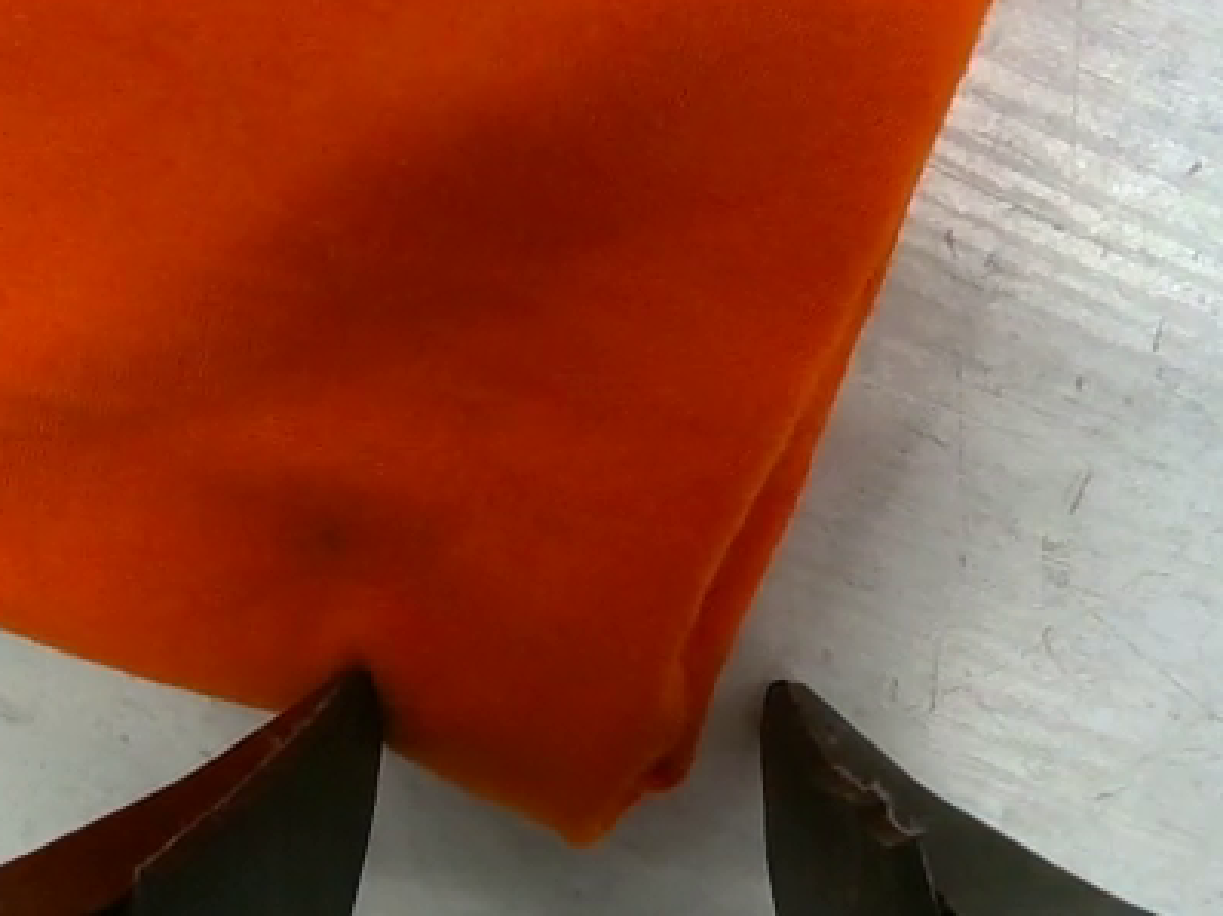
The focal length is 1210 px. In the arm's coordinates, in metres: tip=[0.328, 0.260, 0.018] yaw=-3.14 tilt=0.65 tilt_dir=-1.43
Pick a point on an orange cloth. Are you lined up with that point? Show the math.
Orange cloth: pixel (237, 261)
Where the gripper would land if lowered vertically: (566, 712)
Offset right in the picture ≈ -0.037 m
Offset up in the picture ≈ 0.054 m
Picture right, in the arm's axes = (cos(yaw), sin(yaw)) = (cos(-3.14), sin(-3.14)) = (-1.000, -0.002)
Picture up, in the arm's axes = (-sin(yaw), cos(yaw)) = (0.002, -1.000)
Move = offset right × picture right + offset up × picture up = -0.037 × (-1.000, -0.002) + 0.054 × (0.002, -1.000) = (0.037, -0.054) m
New position = tip + move = (0.328, 0.260) + (0.037, -0.054) = (0.365, 0.206) m
Length of the move = √(0.037² + (-0.054)²) = 0.065 m
Lined up (within 0.02 m)? 0.065 ≥ 0.02, so no
